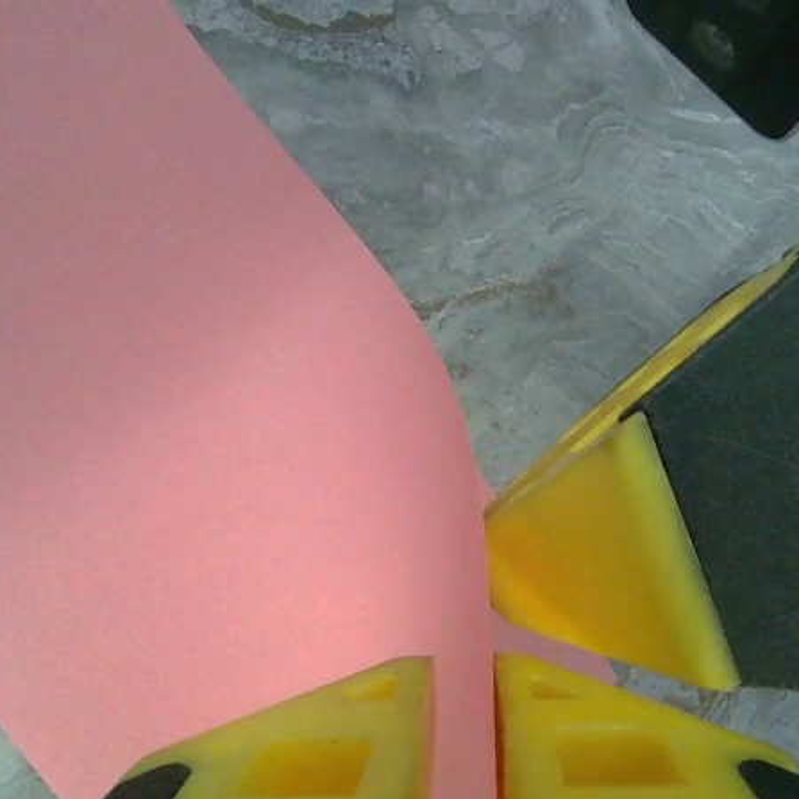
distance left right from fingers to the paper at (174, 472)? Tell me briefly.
5.2 cm to the left, roughly.
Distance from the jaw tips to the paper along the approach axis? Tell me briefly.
4.1 cm more.
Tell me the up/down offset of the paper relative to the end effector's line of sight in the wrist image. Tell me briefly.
Looks like 1.0 cm up.
